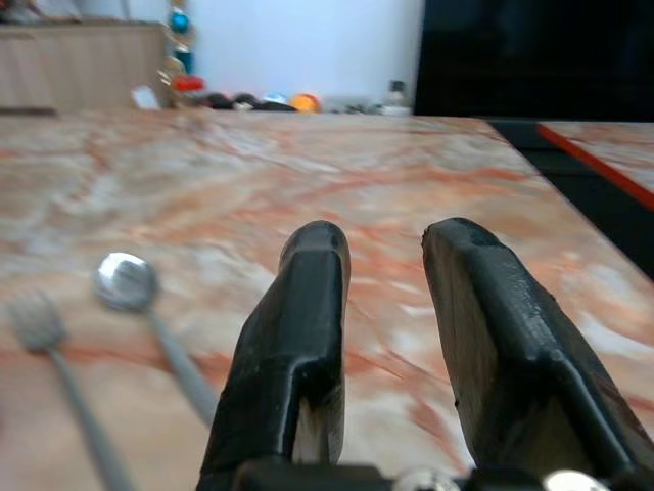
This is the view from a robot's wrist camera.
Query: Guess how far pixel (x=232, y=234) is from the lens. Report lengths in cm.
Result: 40.3
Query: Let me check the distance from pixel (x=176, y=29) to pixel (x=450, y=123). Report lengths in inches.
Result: 41.4
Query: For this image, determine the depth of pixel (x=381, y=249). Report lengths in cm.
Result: 38.2
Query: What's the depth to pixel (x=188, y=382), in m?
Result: 0.240
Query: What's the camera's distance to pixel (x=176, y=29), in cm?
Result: 140.2
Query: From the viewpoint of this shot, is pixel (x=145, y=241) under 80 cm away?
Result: Yes.
